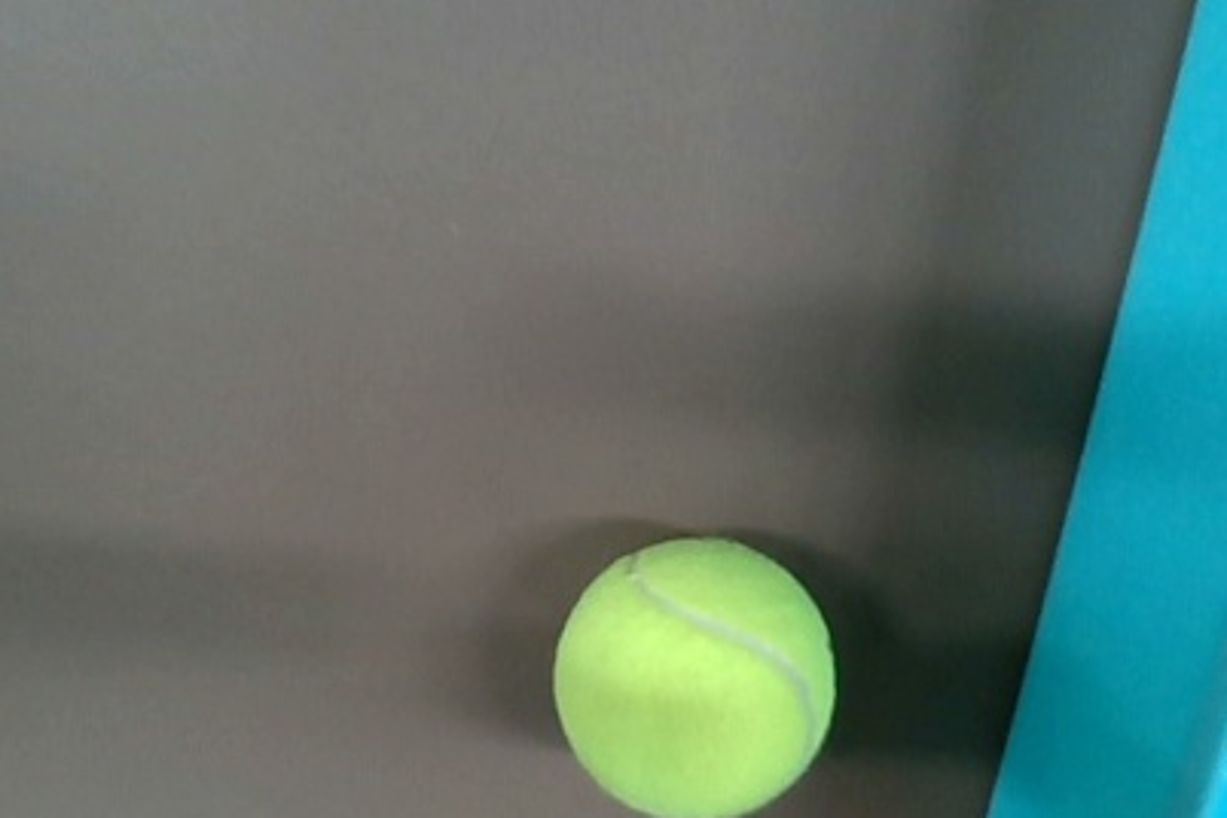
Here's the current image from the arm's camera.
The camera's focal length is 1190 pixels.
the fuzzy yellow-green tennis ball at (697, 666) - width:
64 millimeters.
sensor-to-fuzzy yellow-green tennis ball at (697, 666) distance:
258 millimeters.
